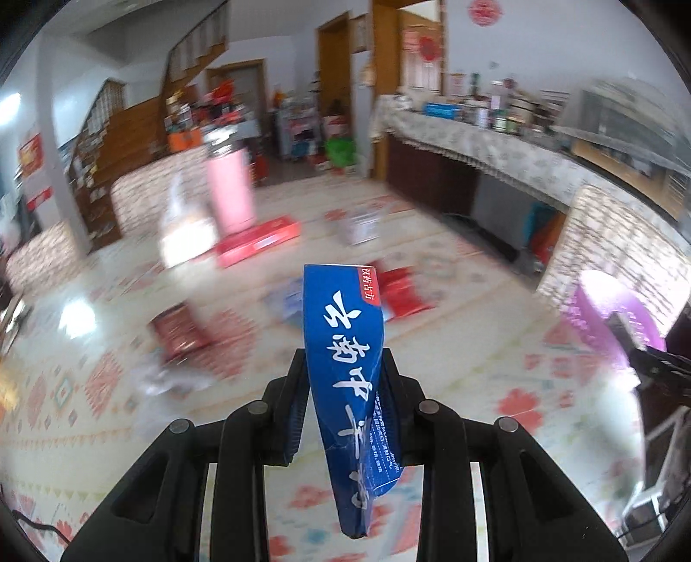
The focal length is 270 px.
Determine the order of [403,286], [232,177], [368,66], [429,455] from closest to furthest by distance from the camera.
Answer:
[429,455]
[403,286]
[232,177]
[368,66]

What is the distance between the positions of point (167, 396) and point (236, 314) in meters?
0.13

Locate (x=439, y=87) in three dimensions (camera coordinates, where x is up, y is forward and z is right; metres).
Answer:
(1.512, 1.487, 0.717)

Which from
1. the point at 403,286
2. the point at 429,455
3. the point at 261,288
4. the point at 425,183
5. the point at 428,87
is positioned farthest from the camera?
the point at 428,87

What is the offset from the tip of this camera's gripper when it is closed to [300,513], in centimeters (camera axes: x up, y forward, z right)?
(-12.9, 0.8, -3.1)

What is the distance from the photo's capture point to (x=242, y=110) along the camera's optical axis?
235.5 cm

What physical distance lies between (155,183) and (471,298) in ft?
3.13

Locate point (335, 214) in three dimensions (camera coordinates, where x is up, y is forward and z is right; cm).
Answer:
(13.5, 47.9, -1.6)

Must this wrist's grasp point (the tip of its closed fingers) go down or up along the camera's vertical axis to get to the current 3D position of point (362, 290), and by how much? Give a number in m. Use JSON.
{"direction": "up", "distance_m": 0.034}

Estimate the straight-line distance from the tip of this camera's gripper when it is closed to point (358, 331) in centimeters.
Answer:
3.6

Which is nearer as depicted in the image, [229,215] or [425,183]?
[229,215]

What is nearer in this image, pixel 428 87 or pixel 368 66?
pixel 368 66

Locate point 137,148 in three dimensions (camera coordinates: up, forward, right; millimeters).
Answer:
(1803, 2296, -2684)

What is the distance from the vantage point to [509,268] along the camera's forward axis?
1.134ft

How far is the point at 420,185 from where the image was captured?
4.871ft

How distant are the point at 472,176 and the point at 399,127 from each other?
615 mm

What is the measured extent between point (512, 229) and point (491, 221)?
179 mm

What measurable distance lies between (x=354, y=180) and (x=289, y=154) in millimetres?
3539

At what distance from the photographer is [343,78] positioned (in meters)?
2.61

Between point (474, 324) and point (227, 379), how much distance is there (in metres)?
0.27

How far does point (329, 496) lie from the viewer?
5.91 inches

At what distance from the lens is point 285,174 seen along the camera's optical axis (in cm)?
315.6

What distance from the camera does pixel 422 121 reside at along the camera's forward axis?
1190 mm

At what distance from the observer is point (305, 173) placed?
3.10 meters

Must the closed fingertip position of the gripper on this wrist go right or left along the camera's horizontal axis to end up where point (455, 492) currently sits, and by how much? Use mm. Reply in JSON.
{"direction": "right", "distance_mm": 25}

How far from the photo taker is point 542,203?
103.1 cm

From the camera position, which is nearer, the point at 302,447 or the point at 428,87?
the point at 302,447
